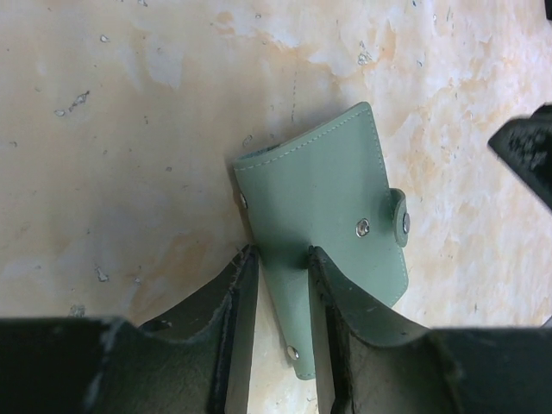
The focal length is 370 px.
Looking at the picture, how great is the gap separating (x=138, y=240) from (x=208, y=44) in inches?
2.89

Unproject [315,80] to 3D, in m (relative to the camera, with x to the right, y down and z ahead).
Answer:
(0.018, -0.058, 0.171)

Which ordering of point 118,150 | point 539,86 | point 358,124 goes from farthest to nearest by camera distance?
1. point 539,86
2. point 358,124
3. point 118,150

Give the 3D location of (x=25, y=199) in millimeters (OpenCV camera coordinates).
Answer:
(-69, -2, 102)

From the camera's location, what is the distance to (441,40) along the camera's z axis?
0.244 m

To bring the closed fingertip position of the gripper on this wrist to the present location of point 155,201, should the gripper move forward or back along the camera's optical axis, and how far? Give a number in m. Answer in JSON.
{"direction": "back", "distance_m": 0.023}

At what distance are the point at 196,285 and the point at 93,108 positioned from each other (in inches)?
2.74

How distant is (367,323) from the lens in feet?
0.247

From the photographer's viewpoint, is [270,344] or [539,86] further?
[539,86]

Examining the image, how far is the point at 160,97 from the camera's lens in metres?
0.124

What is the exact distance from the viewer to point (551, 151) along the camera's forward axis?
109mm

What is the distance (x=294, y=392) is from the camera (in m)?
0.179

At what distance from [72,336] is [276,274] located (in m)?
0.122

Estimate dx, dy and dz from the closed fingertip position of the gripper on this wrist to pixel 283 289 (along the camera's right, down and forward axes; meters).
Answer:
(0.001, 0.015, 0.006)

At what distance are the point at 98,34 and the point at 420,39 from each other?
7.48 inches

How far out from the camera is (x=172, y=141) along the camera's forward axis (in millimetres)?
128

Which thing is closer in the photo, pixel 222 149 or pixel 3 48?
pixel 3 48

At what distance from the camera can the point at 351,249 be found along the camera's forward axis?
0.562ft

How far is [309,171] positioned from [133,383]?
0.116 meters

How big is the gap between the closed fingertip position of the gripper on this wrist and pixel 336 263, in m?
0.031

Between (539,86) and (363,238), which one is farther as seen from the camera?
(539,86)

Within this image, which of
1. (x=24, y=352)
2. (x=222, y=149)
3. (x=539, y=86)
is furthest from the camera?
(x=539, y=86)

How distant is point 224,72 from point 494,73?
0.881 ft

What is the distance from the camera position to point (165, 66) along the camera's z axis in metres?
0.125

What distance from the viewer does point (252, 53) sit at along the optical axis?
0.147m

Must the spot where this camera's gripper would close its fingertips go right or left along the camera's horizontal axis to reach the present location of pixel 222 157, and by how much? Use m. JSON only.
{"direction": "left", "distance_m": 0.023}

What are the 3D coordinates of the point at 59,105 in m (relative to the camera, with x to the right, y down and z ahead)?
(-0.061, -0.029, 0.106)
